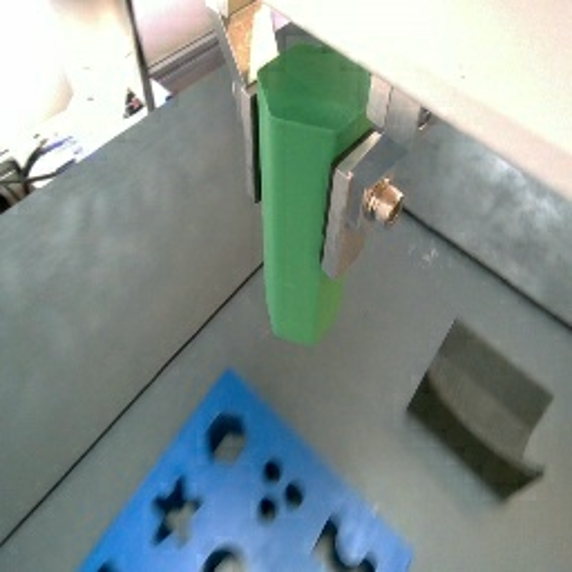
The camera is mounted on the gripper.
depth reading for pixel x=213, y=349 (centimetres) = 46
depth reading for pixel x=414, y=233 (centimetres) = 56
depth reading for pixel x=179, y=115 (centimetres) = 45
depth reading for pixel x=278, y=124 (centimetres) = 12
depth reading for pixel x=39, y=124 (centimetres) = 72
depth reading for pixel x=537, y=488 (centimetres) = 38
distance from camera to pixel x=293, y=553 (centimetres) = 31
